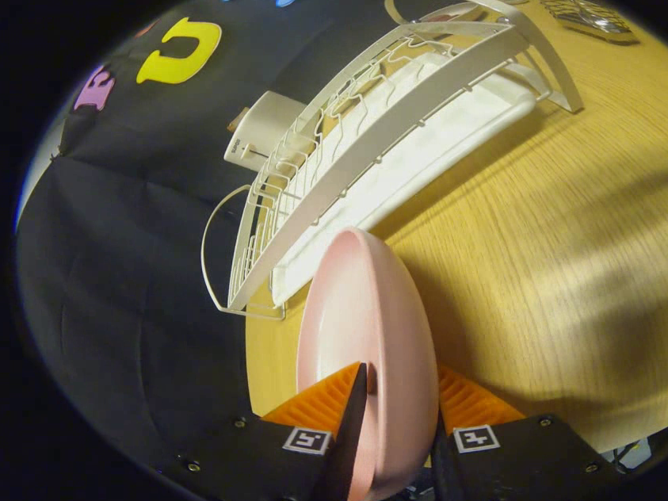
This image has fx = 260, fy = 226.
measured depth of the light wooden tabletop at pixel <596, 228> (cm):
7.0
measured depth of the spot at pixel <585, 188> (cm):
7.7
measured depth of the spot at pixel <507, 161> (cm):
12.0
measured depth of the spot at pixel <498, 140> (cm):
12.8
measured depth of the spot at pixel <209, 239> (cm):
92.2
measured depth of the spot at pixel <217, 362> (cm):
72.2
